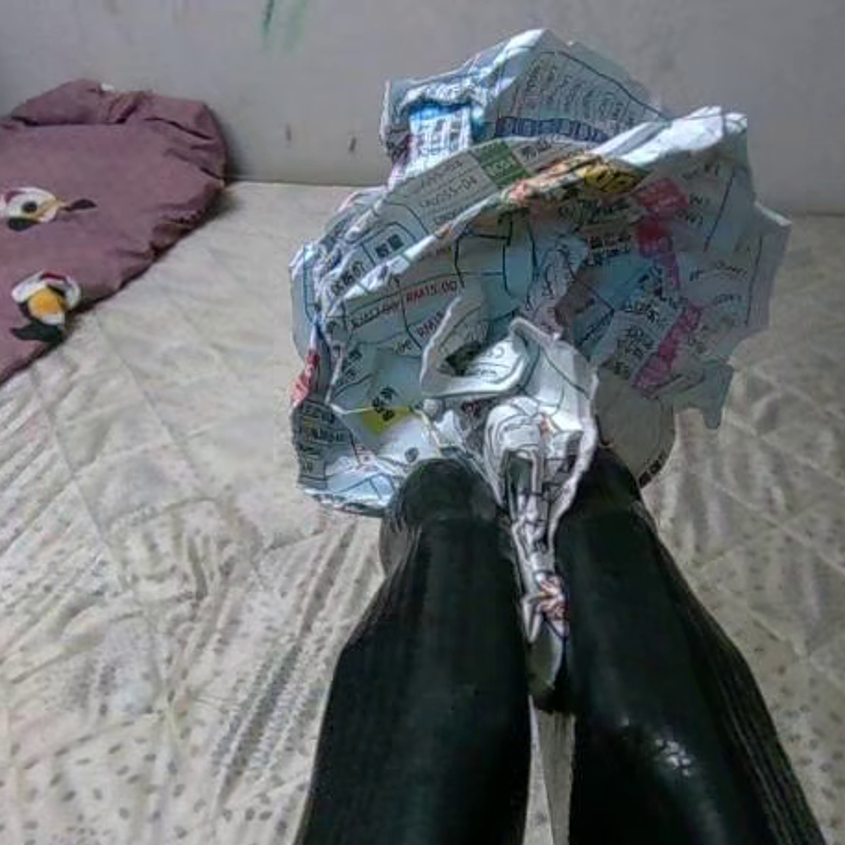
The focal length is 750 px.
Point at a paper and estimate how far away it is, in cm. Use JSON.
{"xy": [551, 278], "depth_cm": 10.6}
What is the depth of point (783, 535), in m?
0.60
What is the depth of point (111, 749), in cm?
46.6
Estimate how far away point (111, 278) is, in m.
0.96
